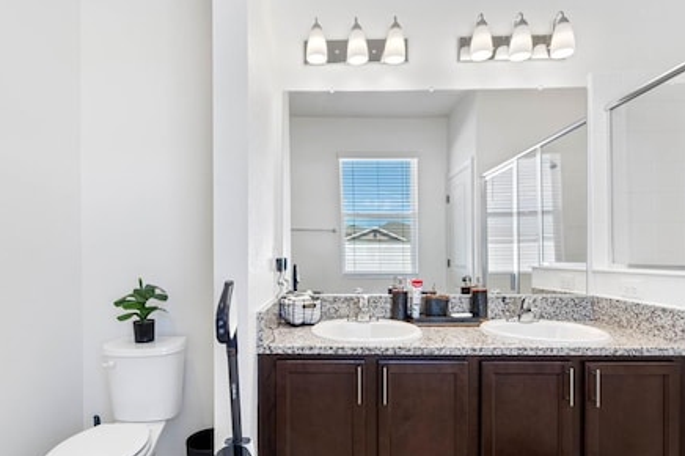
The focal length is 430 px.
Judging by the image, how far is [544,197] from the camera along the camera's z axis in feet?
7.86

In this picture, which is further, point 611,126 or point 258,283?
point 611,126

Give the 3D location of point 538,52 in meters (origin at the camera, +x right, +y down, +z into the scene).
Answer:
(1.05, -0.93, 2.43)

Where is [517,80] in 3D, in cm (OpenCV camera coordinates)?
(95, -79, 245)

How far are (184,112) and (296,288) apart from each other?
1143mm

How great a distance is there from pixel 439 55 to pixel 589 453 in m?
2.04

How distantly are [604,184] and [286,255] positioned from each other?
174 centimetres

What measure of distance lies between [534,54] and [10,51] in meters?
2.56

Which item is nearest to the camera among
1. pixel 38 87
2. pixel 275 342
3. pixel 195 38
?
pixel 275 342

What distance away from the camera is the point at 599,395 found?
168cm

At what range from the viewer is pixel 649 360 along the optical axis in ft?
5.60

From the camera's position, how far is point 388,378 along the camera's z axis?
1661 mm

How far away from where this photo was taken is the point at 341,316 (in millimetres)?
2290

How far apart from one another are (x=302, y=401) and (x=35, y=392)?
4.28 feet

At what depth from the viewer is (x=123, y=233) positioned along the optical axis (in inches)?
90.4

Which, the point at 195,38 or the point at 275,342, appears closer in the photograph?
the point at 275,342

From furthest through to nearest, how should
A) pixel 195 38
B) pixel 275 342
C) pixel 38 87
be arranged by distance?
1. pixel 195 38
2. pixel 38 87
3. pixel 275 342

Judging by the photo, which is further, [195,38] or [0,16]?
[195,38]

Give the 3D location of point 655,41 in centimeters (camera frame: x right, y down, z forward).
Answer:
(168, -99, 246)

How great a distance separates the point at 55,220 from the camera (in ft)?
6.85

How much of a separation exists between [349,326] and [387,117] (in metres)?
1.17

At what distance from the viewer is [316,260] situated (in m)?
2.34

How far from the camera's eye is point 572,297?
2.32 metres
